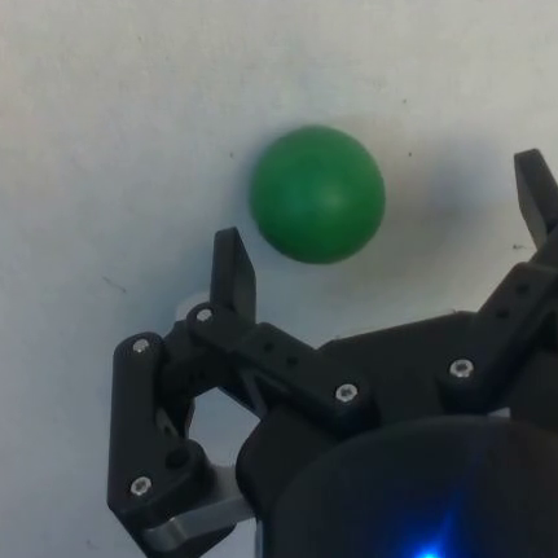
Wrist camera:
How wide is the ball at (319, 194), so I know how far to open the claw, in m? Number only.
0.043
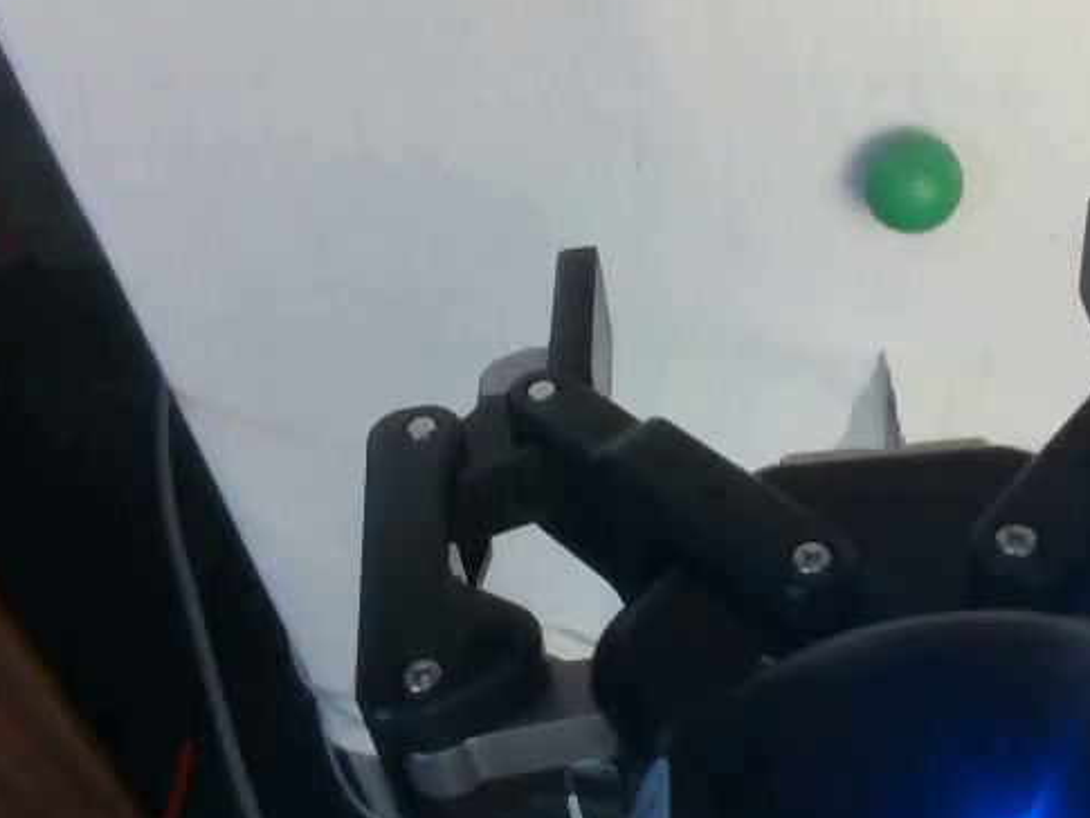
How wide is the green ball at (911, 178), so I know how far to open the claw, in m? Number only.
0.042
